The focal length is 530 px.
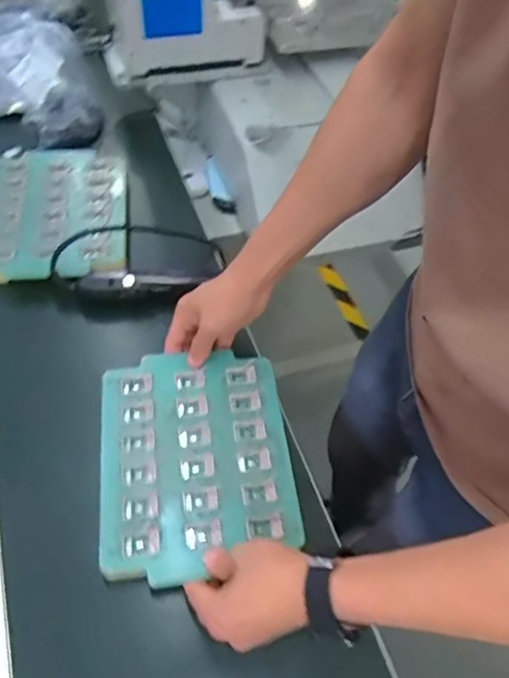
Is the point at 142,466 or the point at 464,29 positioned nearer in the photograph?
the point at 464,29

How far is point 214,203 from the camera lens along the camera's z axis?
0.845 meters

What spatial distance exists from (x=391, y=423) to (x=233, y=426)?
225mm

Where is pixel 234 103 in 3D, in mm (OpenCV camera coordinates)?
(-31, -357, 805)

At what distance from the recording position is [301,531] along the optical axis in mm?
484

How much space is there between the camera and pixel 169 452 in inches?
20.24

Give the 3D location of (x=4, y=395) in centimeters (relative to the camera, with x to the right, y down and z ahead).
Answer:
(-30.7, 7.0, 65.2)

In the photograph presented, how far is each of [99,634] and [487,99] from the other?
760 millimetres

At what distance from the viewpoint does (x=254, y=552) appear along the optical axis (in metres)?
0.403

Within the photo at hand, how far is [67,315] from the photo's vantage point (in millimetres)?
665

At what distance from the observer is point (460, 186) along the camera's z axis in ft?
1.041

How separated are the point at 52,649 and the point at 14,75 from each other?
0.797 metres

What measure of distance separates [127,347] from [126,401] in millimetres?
205

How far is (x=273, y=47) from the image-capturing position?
2.656 ft

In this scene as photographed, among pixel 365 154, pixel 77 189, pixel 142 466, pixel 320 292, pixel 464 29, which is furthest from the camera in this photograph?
pixel 320 292

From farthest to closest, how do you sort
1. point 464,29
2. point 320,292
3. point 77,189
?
point 320,292 → point 77,189 → point 464,29

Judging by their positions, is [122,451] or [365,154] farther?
[122,451]

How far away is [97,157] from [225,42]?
24.6cm

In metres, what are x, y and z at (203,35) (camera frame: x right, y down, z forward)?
(-0.070, -0.417, 0.727)

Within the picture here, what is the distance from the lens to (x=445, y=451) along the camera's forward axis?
18.94 inches

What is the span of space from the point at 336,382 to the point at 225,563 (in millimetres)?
1176

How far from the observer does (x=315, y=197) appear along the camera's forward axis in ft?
1.596

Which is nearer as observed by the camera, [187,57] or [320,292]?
[187,57]
